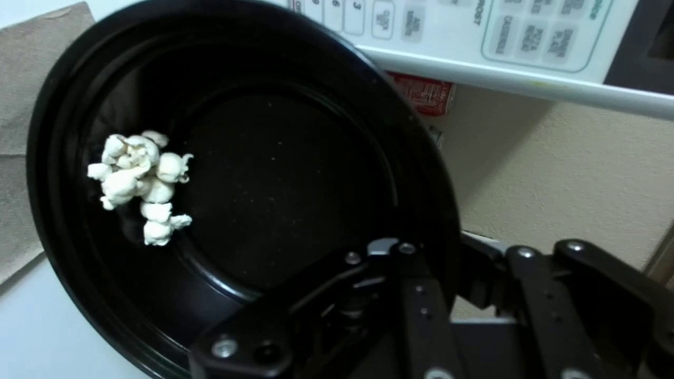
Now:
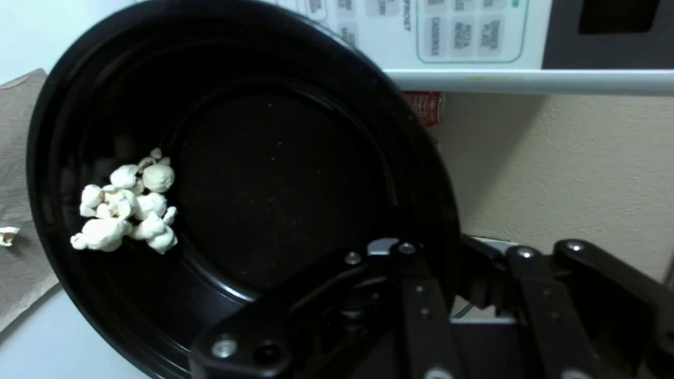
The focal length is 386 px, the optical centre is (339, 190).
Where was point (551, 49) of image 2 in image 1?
[617, 65]
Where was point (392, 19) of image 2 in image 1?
[464, 10]
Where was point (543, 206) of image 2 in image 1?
[530, 209]
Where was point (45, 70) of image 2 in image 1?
[88, 5]
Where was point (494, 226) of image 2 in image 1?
[480, 222]
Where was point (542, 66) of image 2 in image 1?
[604, 81]
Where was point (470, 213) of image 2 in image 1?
[459, 207]
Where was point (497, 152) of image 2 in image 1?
[495, 152]
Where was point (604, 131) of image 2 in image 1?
[601, 146]
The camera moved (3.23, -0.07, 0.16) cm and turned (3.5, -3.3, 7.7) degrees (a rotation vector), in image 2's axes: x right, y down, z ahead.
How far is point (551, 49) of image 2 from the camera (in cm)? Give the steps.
Match in image 1: (617, 65)
Lens distortion: small
Corrected for the turn = (617, 65) rotated by (-3.5, 3.3, -7.7) degrees = (627, 48)
Shift in x = 627 - 551 = 76 px
Pixels from centre = 627 - 339 = 288 px
Depth = (focal length * move right - pixels from centre * move ahead) / shift = (386 * 3.23 - 288 * 0.16) / 76 = (1246.78 - 46.08) / 76 = 1200.7 / 76 = 15.8 cm
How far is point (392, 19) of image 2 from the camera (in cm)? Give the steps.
Match in image 1: (464, 10)
Lens distortion: small
Corrected for the turn = (464, 10) rotated by (-3.5, 3.3, -7.7) degrees = (461, 19)
Shift in x = 461 - 392 = 69 px
Pixels from centre = 461 - 339 = 122 px
Depth = (focal length * move right - pixels from centre * move ahead) / shift = (386 * 3.23 - 122 * 0.16) / 69 = (1246.78 - 19.52) / 69 = 1227.26 / 69 = 17.8 cm
